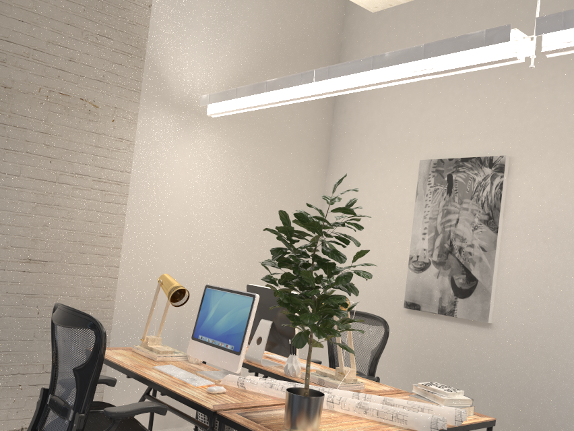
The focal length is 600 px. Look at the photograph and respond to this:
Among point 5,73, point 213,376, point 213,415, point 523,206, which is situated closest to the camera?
point 213,415

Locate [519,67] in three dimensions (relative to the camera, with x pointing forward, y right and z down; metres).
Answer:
(4.34, 1.65, -1.05)

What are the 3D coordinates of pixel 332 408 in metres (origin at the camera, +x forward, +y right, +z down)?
(2.76, 0.21, 0.90)

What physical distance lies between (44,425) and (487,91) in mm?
3689

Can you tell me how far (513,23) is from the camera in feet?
14.5

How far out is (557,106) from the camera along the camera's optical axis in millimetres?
4093

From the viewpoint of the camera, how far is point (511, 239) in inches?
165

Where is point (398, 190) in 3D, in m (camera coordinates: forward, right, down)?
(4.99, 0.92, -0.21)

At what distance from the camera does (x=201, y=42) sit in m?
4.70

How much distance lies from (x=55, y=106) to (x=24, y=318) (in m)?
1.41

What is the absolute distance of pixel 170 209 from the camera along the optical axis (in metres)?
4.55

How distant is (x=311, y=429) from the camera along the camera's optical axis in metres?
2.37

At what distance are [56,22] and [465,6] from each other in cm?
304

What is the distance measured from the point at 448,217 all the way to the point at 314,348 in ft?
5.89

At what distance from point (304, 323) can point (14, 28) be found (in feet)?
9.20

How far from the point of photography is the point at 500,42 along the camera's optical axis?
102 inches

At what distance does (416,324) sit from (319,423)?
2.43 metres

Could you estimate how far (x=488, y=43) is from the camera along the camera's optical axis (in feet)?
8.64

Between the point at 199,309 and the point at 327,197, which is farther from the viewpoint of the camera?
the point at 199,309

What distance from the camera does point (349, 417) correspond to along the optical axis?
2708 millimetres

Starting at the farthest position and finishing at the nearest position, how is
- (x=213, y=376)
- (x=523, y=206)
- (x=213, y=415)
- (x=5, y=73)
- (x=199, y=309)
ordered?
(x=523, y=206) → (x=5, y=73) → (x=199, y=309) → (x=213, y=376) → (x=213, y=415)

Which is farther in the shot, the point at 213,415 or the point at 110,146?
the point at 110,146

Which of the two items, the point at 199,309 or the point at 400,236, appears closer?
the point at 199,309
